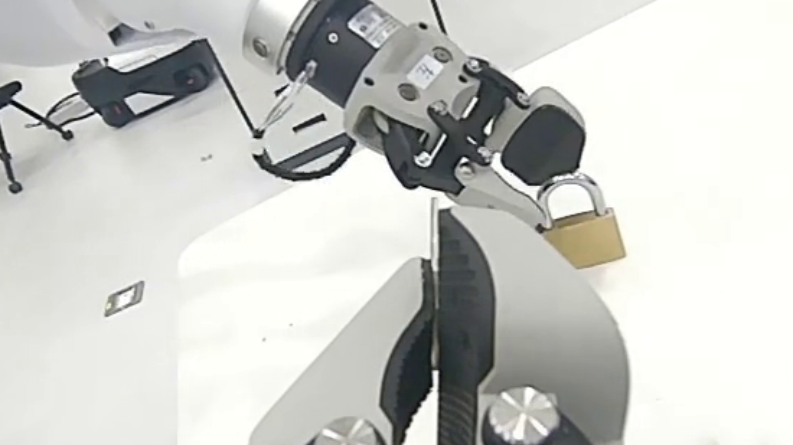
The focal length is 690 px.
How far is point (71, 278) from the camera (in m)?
2.555
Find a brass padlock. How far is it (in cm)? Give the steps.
Location: (586, 239)
Edge pixels: (567, 174), (590, 266)
Size in pixels = √((590 - 567)² + (266 - 174)²) = 95 px
Actual size ≈ 5.4 cm
Distance = focal length · actual size / size in pixels = 690 · 5.4 / 95 = 39.2 cm
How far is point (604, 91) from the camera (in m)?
0.560
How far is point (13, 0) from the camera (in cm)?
37.3
